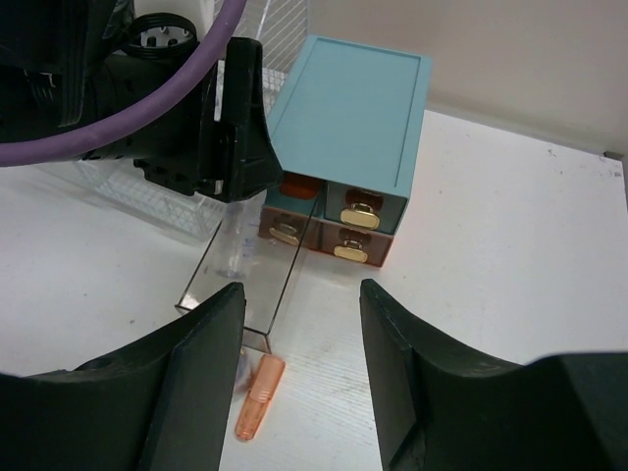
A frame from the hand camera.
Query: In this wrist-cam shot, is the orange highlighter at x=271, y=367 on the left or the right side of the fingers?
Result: Left.
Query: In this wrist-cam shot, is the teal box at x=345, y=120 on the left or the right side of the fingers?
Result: Right.
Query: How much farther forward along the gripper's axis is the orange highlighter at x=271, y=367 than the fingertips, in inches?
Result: Approx. 3.0 inches.
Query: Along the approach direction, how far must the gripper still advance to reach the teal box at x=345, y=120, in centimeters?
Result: Approx. 28.3 centimeters.
